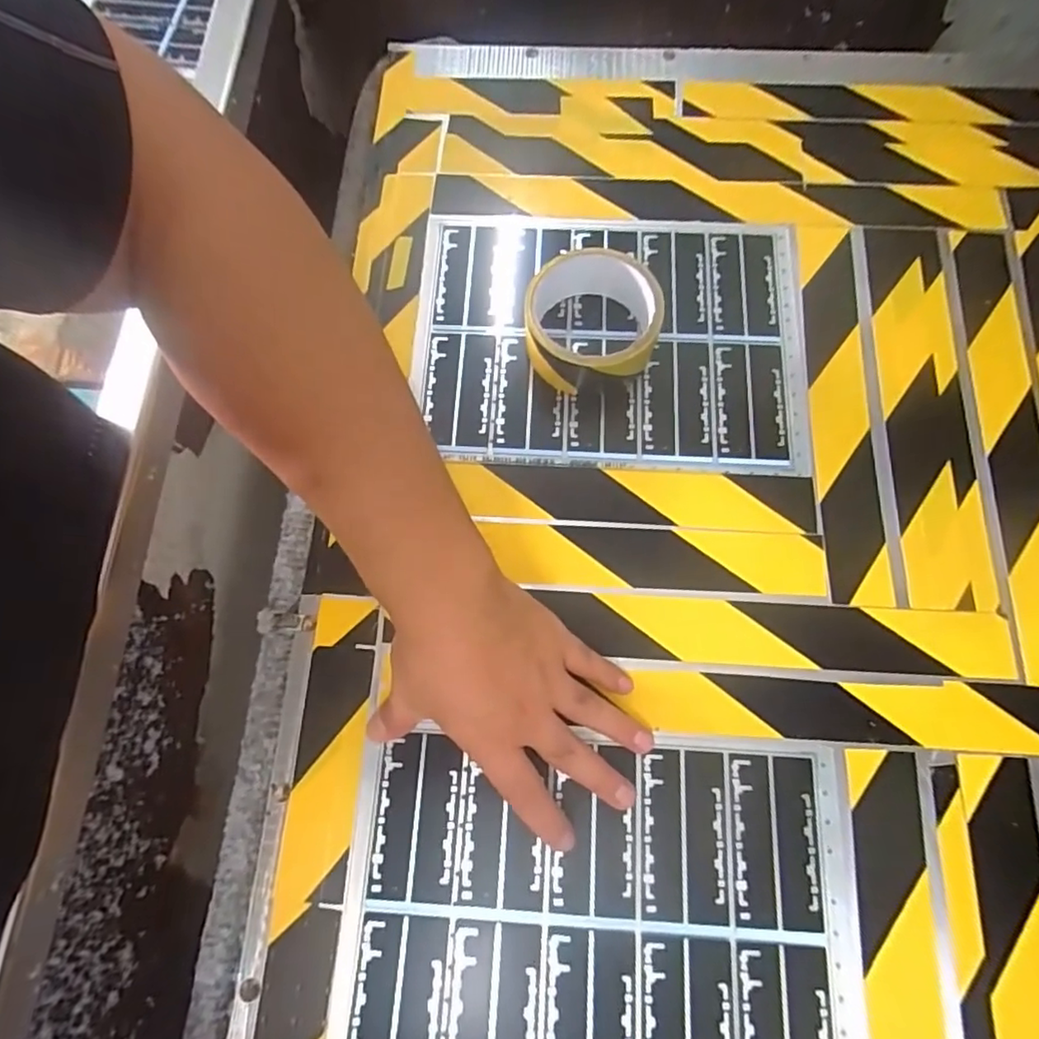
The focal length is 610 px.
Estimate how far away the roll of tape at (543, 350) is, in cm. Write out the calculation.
Edges: (574, 249), (574, 395)
True size ≈ 9.9 cm
Size in pixels = 395 - 249 = 146 px
Distance from the camera = focal length × true size / size in pixels = 610 × 9.9 / 146 = 41.4 cm
